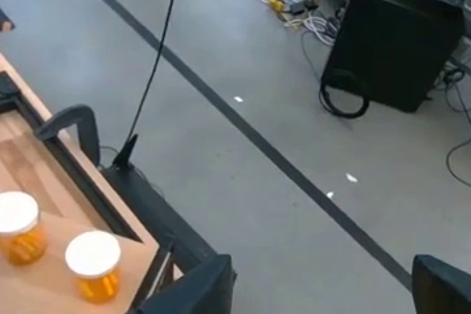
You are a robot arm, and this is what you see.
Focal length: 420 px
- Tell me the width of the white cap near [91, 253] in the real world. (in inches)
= 1.8
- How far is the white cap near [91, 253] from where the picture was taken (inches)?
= 14.7
